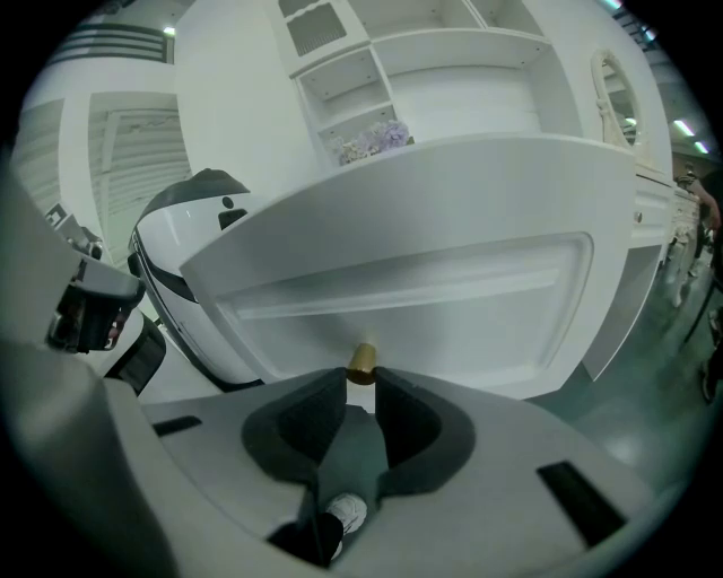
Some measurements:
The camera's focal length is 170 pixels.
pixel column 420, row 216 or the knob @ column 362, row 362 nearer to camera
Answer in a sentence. Weighing pixel column 420, row 216 against the knob @ column 362, row 362 for camera distance, the nearer is pixel column 420, row 216.
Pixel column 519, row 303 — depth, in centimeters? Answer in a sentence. Relative to the camera, pixel column 519, row 303 sits at a depth of 9.2 centimeters.
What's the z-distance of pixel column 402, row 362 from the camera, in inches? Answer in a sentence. Seen from the camera, pixel column 402, row 362 lies at a depth of 4.8 inches.
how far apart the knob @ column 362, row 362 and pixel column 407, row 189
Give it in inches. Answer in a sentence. Pixel column 407, row 189 lies at a distance from the knob @ column 362, row 362 of about 4.4 inches.
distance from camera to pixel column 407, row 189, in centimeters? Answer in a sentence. Relative to the camera, pixel column 407, row 189 sits at a depth of 7.8 centimeters.
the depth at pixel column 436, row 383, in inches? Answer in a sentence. Pixel column 436, row 383 has a depth from the camera of 3.0 inches.
